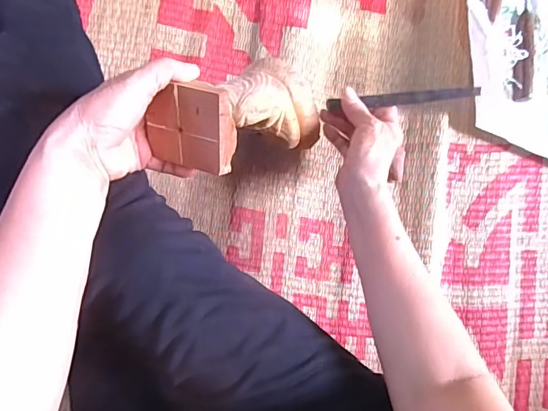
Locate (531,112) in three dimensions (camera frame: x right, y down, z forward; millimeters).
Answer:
(339, -122, 549)

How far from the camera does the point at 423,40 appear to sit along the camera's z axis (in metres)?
0.56

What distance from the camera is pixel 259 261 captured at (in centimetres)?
52.9

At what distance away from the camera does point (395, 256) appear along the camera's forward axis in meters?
0.38

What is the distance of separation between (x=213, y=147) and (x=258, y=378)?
188 mm

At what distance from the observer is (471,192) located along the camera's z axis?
544 mm

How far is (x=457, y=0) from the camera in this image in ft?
1.82

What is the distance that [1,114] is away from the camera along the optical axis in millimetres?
393

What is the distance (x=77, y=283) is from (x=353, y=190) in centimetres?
25.5

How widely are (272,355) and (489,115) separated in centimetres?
41.0

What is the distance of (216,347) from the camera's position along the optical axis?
1.068 ft

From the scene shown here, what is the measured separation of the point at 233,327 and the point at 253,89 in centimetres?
22.4

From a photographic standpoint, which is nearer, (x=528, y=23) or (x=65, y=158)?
(x=65, y=158)

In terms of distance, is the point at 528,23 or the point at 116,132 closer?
the point at 116,132

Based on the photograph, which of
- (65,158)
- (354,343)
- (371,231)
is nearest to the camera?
(65,158)

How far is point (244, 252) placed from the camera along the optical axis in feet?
1.74

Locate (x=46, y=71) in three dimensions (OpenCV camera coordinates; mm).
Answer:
(-214, -126, 446)

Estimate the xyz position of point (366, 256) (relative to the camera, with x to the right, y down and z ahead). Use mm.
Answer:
(88, 48, 397)

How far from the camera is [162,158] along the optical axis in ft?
1.31

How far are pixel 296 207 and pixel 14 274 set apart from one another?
32.5 cm

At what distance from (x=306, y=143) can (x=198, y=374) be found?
10.87 inches

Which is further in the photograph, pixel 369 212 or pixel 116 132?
pixel 369 212

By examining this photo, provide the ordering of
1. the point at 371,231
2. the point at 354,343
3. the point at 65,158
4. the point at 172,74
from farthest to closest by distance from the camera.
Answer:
the point at 354,343 → the point at 371,231 → the point at 172,74 → the point at 65,158
